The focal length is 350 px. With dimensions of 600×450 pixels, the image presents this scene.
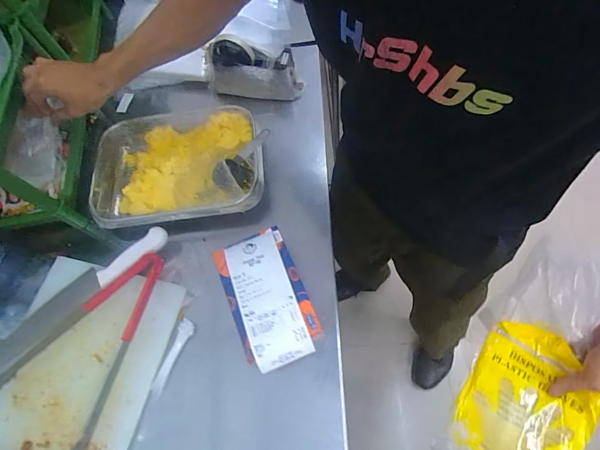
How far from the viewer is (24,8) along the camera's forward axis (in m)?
0.621

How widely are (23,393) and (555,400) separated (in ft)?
2.451

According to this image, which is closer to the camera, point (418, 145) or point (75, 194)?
point (418, 145)

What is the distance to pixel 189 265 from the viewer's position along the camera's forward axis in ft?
1.965

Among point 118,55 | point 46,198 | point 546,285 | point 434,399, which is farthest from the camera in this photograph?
point 434,399

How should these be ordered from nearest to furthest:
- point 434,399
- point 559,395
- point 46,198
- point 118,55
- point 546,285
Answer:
point 559,395, point 546,285, point 118,55, point 46,198, point 434,399

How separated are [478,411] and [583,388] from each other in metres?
0.129

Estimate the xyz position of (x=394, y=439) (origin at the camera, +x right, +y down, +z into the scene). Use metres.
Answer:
(0.316, 0.714, 1.164)

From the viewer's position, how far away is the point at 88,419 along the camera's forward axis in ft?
1.632

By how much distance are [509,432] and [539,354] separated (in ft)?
0.362

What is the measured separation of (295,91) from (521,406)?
646 mm

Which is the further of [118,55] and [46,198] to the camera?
[46,198]

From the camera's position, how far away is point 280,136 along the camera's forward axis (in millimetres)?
718

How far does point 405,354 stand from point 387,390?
0.149m

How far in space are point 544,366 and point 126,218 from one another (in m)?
0.658

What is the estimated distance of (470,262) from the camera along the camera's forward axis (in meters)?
0.517

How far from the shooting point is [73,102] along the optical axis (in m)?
0.555

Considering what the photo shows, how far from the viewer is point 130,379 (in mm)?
520

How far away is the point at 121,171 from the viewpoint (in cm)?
67.3

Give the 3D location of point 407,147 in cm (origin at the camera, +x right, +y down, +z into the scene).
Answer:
(14.8, -10.7, 48.1)

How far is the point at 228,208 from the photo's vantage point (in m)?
0.586

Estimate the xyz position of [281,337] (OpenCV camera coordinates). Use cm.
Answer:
(-2.5, 15.2, 47.7)

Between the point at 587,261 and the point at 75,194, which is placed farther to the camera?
the point at 75,194
